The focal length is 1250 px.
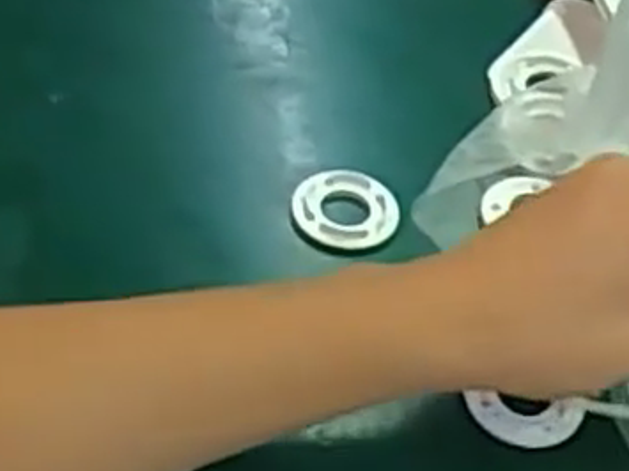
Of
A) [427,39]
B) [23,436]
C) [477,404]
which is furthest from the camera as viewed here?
[427,39]

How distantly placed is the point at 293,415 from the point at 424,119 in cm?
21.3

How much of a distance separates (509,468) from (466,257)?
0.096 metres

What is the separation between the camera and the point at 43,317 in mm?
396

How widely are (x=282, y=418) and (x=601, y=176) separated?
0.132m

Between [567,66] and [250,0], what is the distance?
0.161 meters

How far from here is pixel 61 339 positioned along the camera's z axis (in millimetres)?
393

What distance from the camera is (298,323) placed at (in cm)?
39.6

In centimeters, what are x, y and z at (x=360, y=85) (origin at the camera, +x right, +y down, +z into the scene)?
(2.2, -7.1, 59.3)

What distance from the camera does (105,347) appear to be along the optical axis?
1.287 ft

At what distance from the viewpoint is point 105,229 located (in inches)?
20.39

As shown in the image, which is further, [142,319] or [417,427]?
[417,427]

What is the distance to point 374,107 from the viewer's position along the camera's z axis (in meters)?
0.580

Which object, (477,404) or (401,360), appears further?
(477,404)

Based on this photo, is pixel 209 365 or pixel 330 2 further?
pixel 330 2

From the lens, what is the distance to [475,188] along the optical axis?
543 mm

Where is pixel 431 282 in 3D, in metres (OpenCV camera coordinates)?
(0.037, 0.015, 0.403)

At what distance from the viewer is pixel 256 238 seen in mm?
521

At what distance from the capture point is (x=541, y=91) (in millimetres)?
588

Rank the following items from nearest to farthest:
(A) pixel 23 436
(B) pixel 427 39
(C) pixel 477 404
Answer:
(A) pixel 23 436
(C) pixel 477 404
(B) pixel 427 39

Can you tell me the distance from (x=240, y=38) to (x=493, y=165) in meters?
0.146

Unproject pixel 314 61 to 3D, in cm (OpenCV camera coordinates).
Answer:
(0.0, -8.5, 60.3)

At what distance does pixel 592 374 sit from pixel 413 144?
181 mm
